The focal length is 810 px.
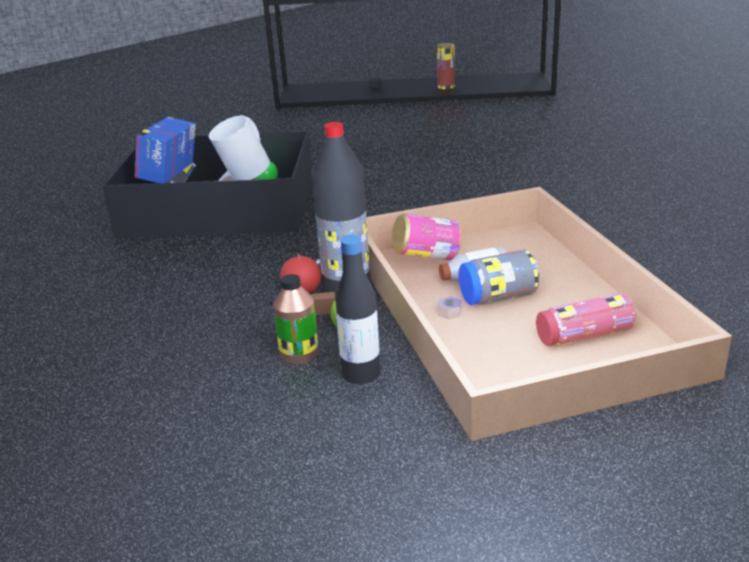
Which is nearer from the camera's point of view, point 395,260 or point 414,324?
point 414,324

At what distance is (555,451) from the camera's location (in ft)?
3.539

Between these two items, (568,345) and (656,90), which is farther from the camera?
(656,90)

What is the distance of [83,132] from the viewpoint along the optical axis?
7.871ft

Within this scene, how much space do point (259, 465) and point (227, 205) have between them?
29.38 inches

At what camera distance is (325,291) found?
4.841 ft

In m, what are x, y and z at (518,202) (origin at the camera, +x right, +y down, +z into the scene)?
(0.293, -0.160, 1.656)

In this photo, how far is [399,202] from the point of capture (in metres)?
1.822

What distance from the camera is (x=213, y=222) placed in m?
1.716

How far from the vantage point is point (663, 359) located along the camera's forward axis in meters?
1.142

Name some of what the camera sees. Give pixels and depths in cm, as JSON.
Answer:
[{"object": "box", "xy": [164, 150], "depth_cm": 171.1}, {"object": "jar", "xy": [498, 277], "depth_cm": 136.7}]

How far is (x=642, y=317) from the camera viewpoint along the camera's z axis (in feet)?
4.418

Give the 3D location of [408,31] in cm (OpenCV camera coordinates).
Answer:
(14.1, -102.8, 334.1)

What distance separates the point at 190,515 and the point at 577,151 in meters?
1.409

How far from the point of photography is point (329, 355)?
4.288 feet

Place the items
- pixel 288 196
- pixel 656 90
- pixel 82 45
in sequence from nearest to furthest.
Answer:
1. pixel 288 196
2. pixel 656 90
3. pixel 82 45

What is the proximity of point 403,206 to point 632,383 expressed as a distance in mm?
785

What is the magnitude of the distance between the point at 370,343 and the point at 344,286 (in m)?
0.100
